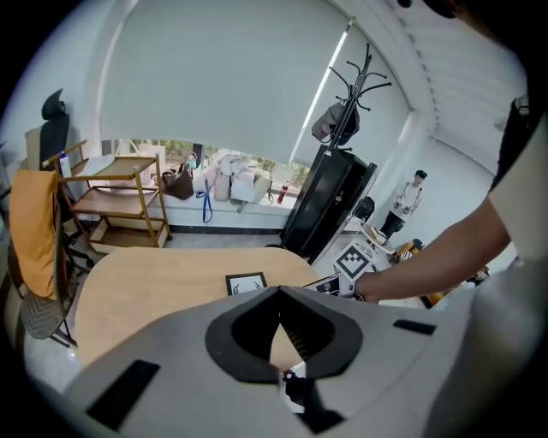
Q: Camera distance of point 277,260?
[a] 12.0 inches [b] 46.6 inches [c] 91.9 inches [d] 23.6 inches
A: d
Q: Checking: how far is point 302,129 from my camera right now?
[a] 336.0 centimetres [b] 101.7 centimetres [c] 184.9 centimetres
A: b
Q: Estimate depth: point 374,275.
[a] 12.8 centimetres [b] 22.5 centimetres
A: b
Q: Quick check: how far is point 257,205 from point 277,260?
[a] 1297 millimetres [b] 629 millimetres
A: b
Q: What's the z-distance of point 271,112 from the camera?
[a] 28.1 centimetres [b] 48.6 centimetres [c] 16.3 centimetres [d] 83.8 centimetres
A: d
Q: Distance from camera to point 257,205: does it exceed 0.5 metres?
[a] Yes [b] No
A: a
